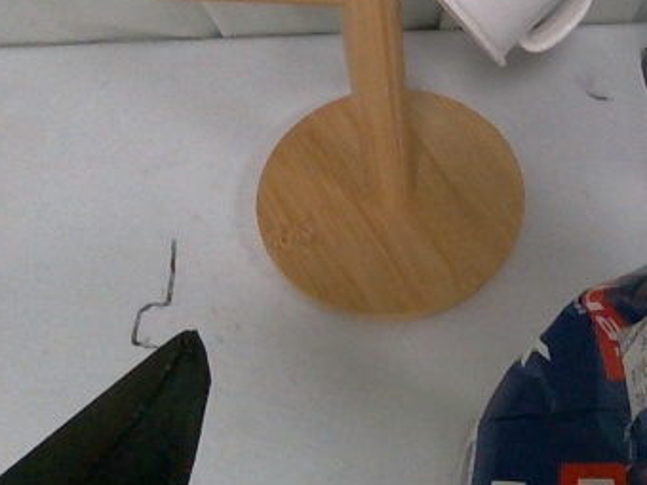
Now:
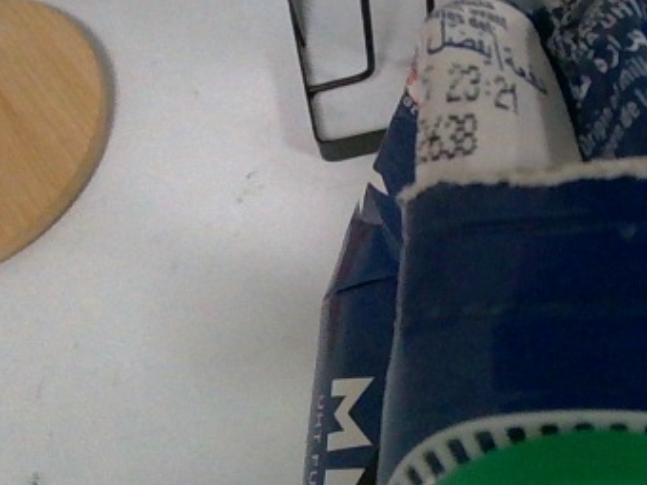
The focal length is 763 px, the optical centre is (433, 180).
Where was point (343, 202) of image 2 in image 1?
out of view
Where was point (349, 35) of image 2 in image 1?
out of view
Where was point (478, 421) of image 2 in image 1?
moved
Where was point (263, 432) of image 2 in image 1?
out of view
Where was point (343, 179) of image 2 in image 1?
out of view
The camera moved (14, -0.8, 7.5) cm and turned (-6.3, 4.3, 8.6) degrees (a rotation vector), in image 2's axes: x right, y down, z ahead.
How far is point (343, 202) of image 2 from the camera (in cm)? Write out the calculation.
Match in image 1: out of view, so can't triangulate
Depth by eye ≈ 27.9 cm
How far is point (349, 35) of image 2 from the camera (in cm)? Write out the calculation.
Match in image 1: out of view, so can't triangulate
Depth by eye ≈ 31.2 cm
